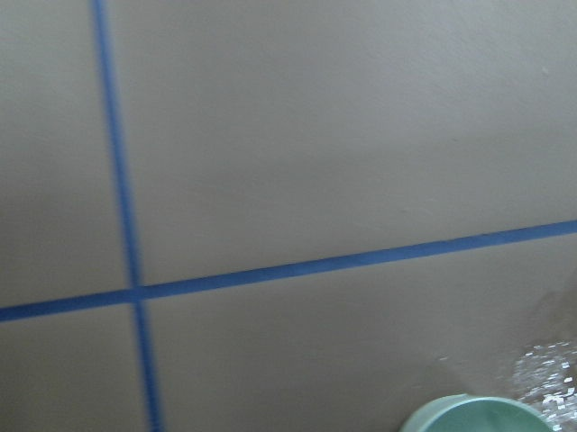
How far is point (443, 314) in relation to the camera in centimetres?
31.2

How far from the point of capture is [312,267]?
310 millimetres

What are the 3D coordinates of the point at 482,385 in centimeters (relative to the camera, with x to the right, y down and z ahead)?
(14.2, 12.3, 30.7)

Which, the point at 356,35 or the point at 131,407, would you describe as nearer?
the point at 131,407

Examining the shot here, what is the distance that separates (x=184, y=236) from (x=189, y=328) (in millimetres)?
66

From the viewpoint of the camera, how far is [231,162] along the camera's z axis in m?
0.315

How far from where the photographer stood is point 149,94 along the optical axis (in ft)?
1.040

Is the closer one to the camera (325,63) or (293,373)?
(293,373)

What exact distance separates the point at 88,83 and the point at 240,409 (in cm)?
26.4

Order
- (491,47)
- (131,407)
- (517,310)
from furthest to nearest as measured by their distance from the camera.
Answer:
1. (491,47)
2. (517,310)
3. (131,407)

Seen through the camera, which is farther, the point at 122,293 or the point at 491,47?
the point at 491,47

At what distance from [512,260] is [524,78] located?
14.9 centimetres

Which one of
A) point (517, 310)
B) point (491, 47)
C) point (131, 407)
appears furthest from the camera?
point (491, 47)

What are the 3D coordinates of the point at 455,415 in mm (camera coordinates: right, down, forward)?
(118, 139, 295)

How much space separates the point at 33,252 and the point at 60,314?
0.159 feet

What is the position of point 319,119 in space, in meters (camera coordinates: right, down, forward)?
(0.024, -0.077, 0.324)

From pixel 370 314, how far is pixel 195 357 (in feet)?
0.425

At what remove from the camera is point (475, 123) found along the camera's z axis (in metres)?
0.333

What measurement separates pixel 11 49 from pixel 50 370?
0.239 metres

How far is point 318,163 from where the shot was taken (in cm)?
32.0

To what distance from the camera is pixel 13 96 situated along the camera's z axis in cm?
30.9

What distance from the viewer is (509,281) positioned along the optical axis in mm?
319

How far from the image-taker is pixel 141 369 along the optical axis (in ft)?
0.961
